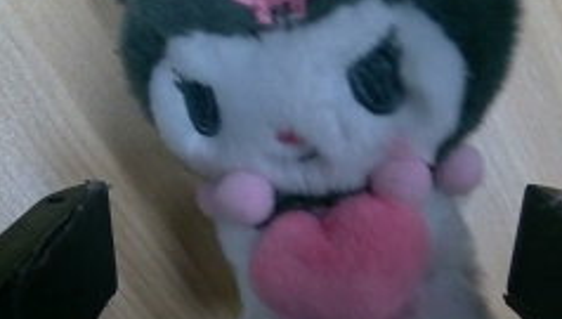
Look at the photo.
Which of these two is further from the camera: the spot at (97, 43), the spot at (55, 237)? the spot at (97, 43)
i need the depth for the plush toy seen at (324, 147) 3.5 inches
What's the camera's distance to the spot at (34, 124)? 4.8 inches
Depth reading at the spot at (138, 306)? 5.3 inches
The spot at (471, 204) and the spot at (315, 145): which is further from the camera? the spot at (471, 204)
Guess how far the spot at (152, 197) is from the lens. 5.1 inches
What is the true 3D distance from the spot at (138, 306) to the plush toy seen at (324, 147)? 3.0 inches
